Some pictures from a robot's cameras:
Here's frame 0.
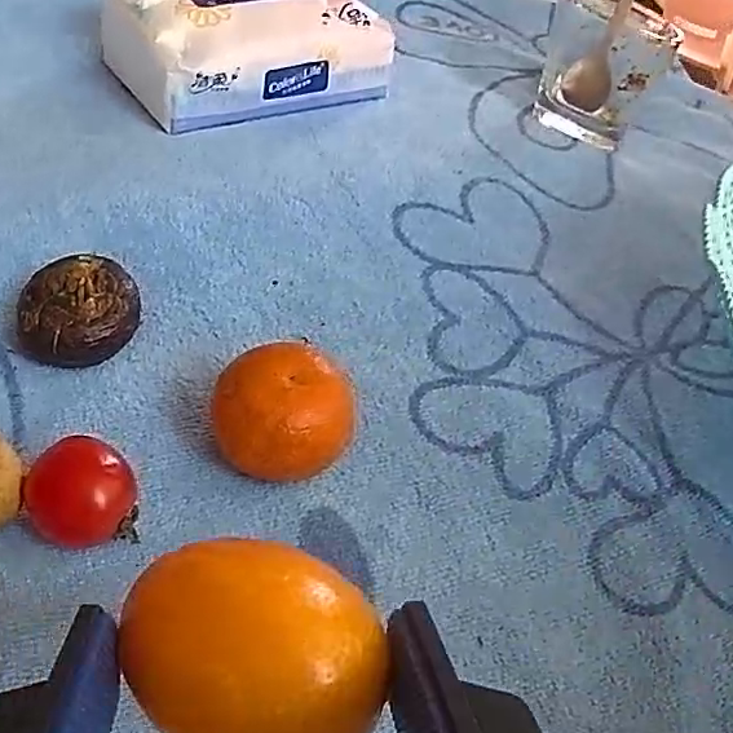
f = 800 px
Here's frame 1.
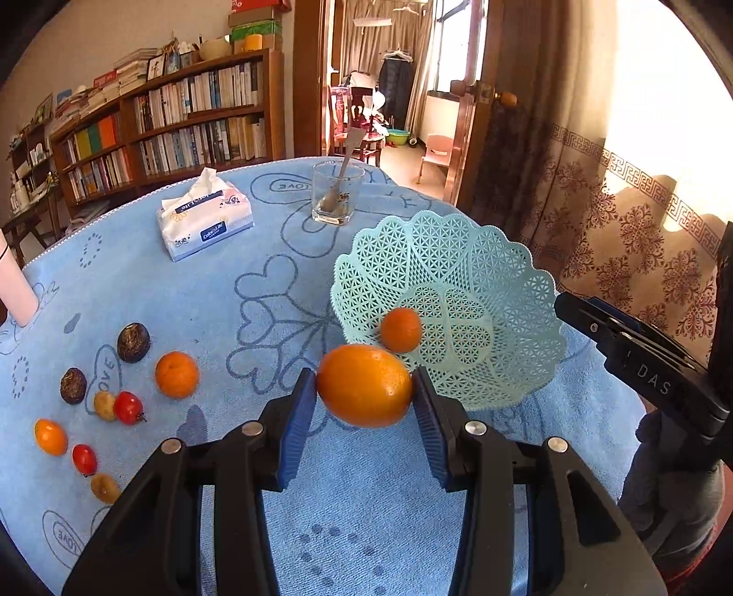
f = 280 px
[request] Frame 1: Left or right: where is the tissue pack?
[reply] left
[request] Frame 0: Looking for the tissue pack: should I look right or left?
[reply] left
